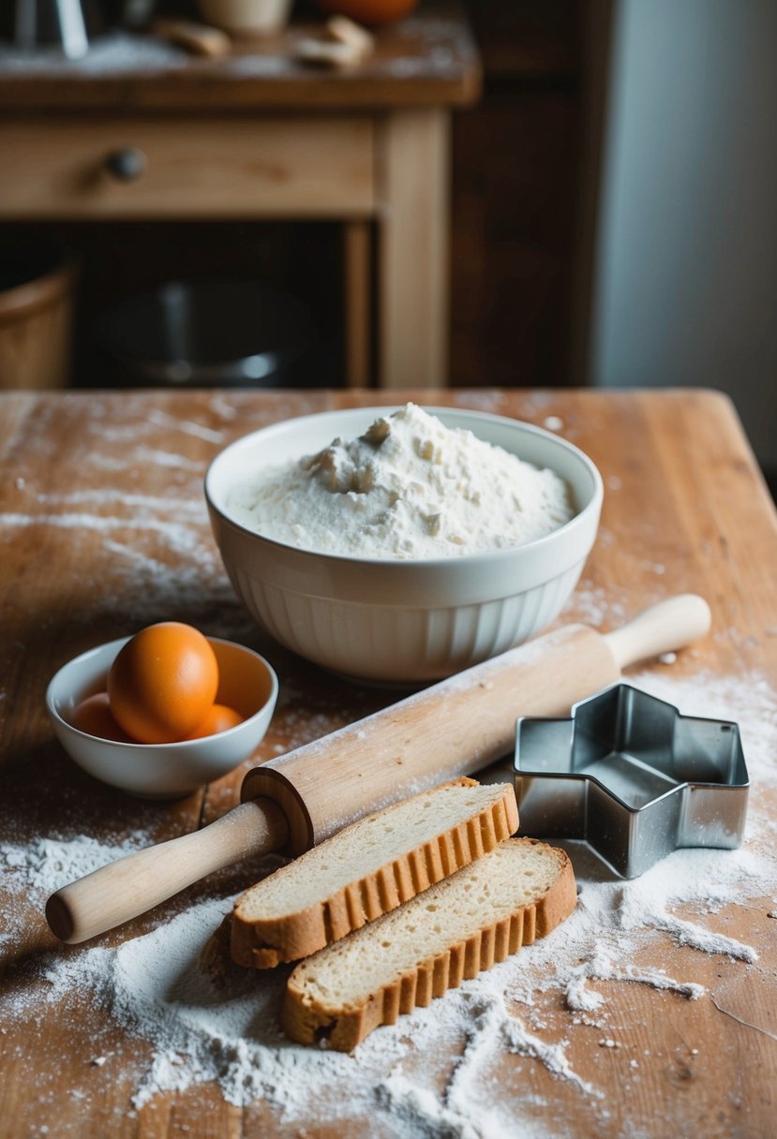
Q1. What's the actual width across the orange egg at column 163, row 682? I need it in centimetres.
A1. 4.7 cm

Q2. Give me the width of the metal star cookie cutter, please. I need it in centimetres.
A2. 10.6 cm

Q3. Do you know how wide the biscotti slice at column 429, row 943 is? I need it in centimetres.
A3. 3.9 cm

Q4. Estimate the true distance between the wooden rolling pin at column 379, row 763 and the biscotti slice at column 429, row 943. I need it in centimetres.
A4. 10.0 cm

